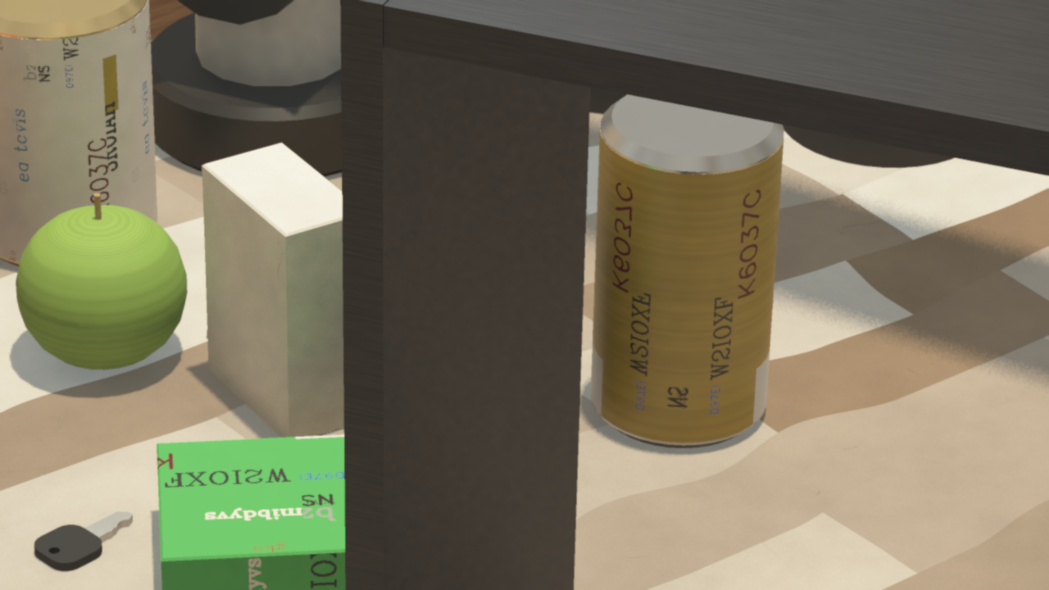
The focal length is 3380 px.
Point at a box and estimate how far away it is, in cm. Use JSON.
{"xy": [275, 288], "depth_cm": 121.5}
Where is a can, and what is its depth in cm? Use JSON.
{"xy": [683, 271], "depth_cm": 120.3}
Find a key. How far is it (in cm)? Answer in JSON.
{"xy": [78, 542], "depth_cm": 118.0}
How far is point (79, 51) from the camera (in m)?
1.297
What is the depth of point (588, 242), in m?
1.378
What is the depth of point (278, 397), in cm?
123.8
